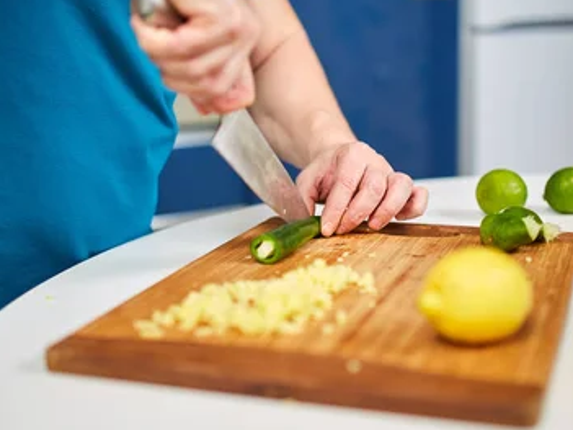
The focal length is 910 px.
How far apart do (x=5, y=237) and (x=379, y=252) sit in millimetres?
473

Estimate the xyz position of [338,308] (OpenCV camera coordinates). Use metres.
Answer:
(0.05, 0.09, 0.91)

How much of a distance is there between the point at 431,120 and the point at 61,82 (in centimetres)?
238

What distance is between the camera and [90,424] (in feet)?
2.41

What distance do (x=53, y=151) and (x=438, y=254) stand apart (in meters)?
0.50

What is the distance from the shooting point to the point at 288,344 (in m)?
0.80

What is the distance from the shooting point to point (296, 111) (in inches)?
59.4

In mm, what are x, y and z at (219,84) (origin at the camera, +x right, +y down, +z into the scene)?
(-69, -134, 937)

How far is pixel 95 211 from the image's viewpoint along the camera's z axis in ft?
4.02

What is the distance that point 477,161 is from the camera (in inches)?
134

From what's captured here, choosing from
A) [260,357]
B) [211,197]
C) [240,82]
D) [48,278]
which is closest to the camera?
[260,357]

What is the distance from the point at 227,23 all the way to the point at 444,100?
262cm

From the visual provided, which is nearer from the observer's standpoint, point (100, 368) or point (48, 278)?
point (100, 368)

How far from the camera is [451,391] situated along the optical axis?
0.71 m

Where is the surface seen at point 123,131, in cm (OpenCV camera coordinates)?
(-22, -11, 123)

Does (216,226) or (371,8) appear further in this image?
(371,8)

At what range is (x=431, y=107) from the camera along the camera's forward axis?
3377 mm

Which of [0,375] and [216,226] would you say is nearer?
[0,375]

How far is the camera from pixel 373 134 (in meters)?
3.28

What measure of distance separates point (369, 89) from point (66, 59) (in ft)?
7.13

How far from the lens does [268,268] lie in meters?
1.12

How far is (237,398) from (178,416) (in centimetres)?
5

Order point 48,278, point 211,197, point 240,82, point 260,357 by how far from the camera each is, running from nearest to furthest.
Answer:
point 260,357 → point 240,82 → point 48,278 → point 211,197
